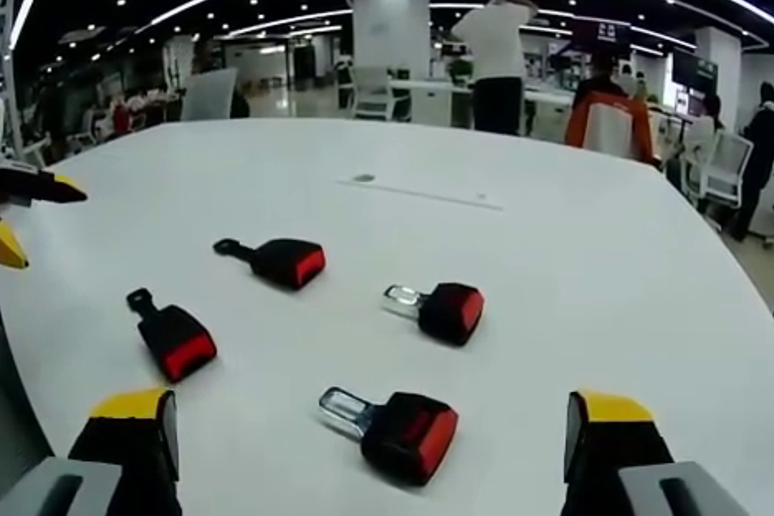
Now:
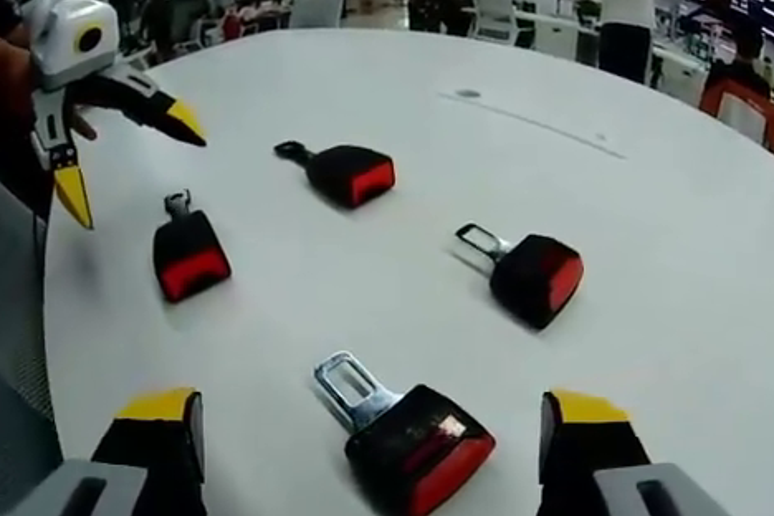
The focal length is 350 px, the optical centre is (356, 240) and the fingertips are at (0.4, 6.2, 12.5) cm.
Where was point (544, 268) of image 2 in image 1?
[455, 304]
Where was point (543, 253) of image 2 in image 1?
[452, 295]
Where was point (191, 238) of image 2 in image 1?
[178, 329]
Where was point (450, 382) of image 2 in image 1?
[414, 387]
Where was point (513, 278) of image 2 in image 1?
[434, 316]
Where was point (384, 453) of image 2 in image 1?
[386, 439]
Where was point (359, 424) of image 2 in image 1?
[362, 429]
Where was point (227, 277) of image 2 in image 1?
[214, 355]
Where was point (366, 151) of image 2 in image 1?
[298, 242]
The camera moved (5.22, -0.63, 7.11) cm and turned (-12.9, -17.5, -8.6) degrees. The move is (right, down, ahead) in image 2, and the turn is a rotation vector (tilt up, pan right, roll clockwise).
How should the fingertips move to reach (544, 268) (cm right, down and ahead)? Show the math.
Same point in image 1: (455, 304)
Lens distortion: too large to triangulate
Estimated depth ~ 18.8 cm
Right of the camera ~ 11.3 cm
Down from the camera ~ 1.7 cm
From the fingertips = (right, down, depth) - fingertips = (11.3, 1.7, 18.8) - (0.4, 6.2, 12.5) = (10.9, -4.5, 6.3) cm
If I closed now, would that point be between the fingertips? no
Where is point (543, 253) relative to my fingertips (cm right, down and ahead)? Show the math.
Same point in image 1: (452, 295)
Lens distortion: too large to triangulate
Estimated depth ~ 19.9 cm
Right of the camera ~ 11.8 cm
Down from the camera ~ 0.8 cm
From the fingertips = (right, down, depth) - fingertips = (11.8, 0.8, 19.9) - (0.4, 6.2, 12.5) = (11.4, -5.4, 7.4) cm
If I closed now, would that point be between the fingertips? no
